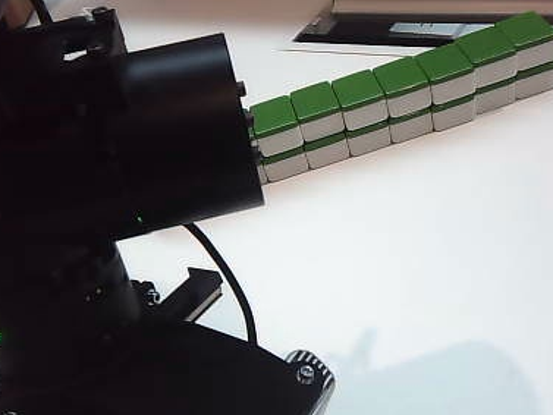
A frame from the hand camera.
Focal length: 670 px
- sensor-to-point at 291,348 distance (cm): 38.2
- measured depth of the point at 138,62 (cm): 21.4
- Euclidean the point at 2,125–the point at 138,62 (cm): 4.4
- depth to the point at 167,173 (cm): 21.6
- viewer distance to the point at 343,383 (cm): 35.3
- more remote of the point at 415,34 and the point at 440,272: point at 415,34
